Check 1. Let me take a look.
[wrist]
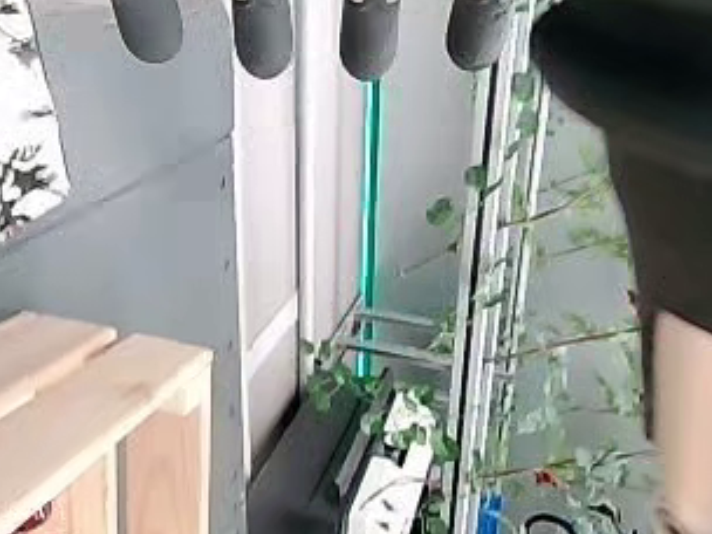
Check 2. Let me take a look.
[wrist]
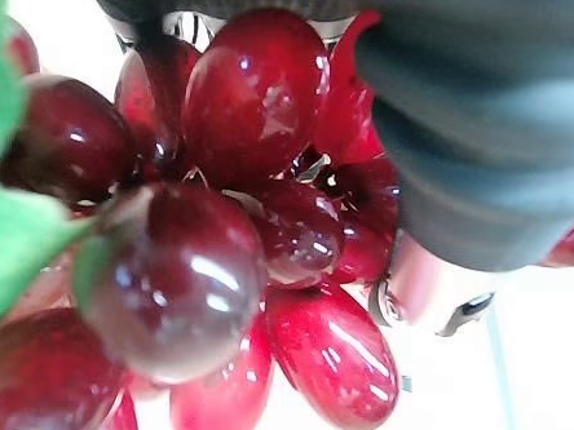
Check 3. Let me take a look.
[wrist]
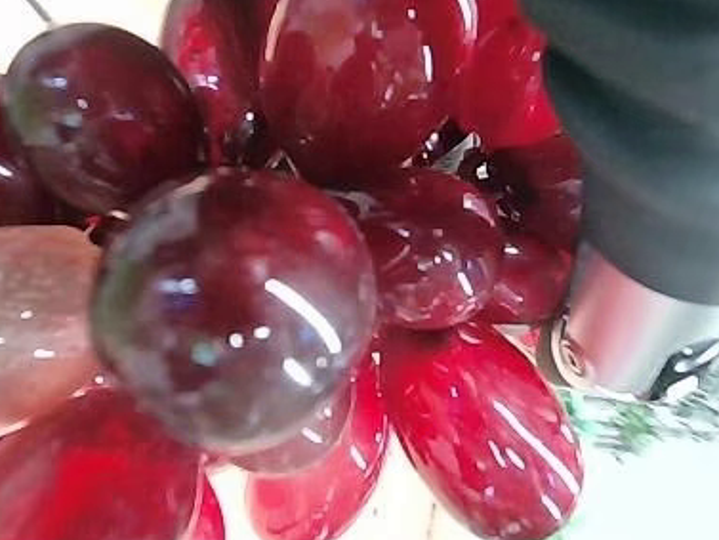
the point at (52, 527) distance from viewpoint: 7 cm.
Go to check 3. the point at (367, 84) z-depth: 7 cm.
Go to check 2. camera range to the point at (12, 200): 6 cm.
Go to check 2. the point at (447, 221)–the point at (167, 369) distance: 5 cm.
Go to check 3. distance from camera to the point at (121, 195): 8 cm.
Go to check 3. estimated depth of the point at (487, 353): 8 cm.
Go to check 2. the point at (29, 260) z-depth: 6 cm.
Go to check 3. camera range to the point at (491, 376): 8 cm.
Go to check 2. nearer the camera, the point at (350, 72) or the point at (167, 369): The point at (167, 369).
